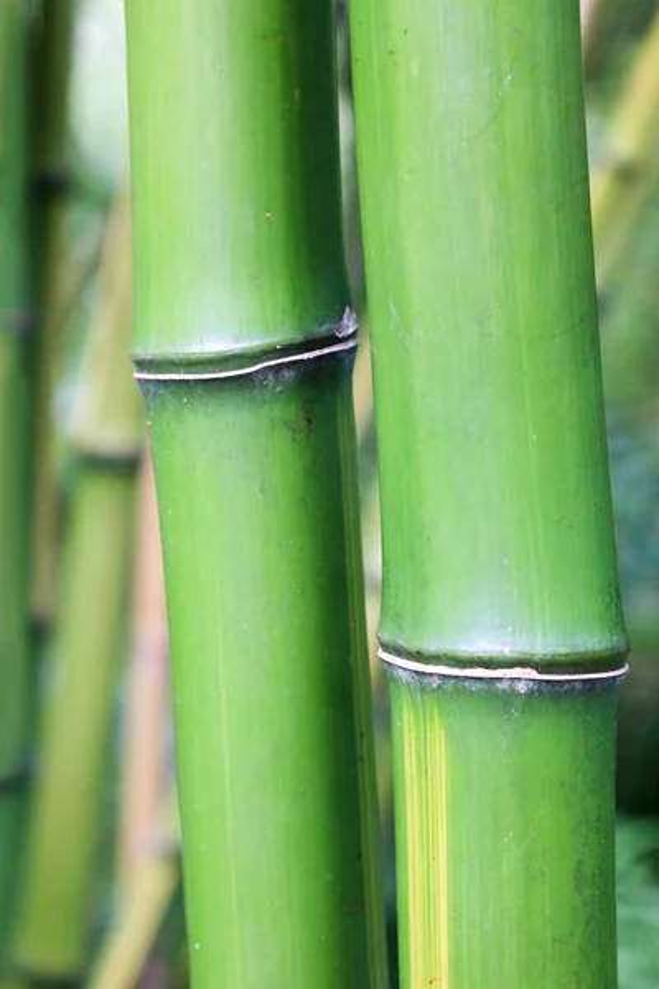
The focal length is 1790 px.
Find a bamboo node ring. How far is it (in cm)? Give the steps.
Location: (496, 671)
Endpoints: (378, 655), (621, 674)
Span in pixels = sqrt((621 - 378)^2 + (674 - 655)^2) = 244 px
Real span: about 8.0 cm
Distance = focal length * real span / span in pixels = 1790 * 8.0 / 244 = 58.7 cm
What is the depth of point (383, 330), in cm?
59.2
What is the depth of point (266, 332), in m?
0.62
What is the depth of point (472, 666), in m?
0.59
